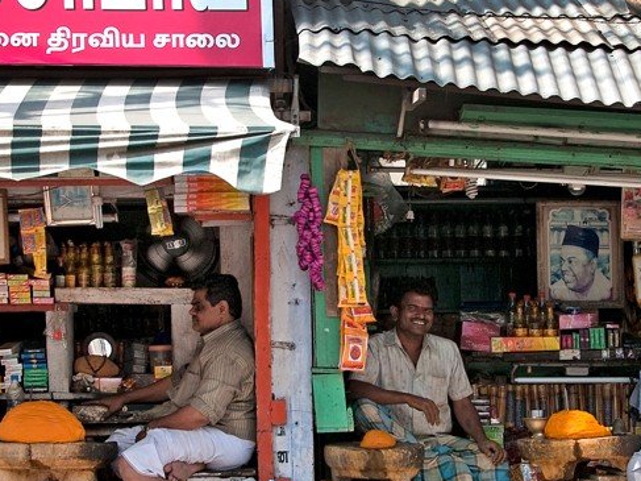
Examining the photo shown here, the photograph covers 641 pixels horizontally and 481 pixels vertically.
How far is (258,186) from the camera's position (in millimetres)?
6756

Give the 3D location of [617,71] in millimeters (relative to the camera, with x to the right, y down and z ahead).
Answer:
(1392, -788, 7332)

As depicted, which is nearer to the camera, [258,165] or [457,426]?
[258,165]

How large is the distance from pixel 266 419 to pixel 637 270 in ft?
7.84

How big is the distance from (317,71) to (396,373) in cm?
160

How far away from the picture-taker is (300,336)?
774 cm

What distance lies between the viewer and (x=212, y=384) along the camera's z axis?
7.83 metres

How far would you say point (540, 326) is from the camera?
887 cm

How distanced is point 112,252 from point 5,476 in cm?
147

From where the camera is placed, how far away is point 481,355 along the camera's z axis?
898cm

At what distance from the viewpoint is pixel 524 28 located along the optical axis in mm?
7679

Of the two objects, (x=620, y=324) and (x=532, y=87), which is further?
(x=620, y=324)

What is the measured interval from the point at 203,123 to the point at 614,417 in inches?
131

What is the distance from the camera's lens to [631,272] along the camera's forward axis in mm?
9076

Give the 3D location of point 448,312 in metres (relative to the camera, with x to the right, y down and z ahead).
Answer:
(0.76, 0.43, 9.41)

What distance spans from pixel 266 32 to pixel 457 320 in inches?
95.7

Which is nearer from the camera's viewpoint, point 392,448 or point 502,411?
point 392,448

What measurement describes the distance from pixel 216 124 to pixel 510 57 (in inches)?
58.5

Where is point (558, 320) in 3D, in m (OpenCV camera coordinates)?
(1.34, 0.45, 8.88)

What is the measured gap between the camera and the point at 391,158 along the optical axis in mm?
7922

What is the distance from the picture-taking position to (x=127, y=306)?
29.7ft
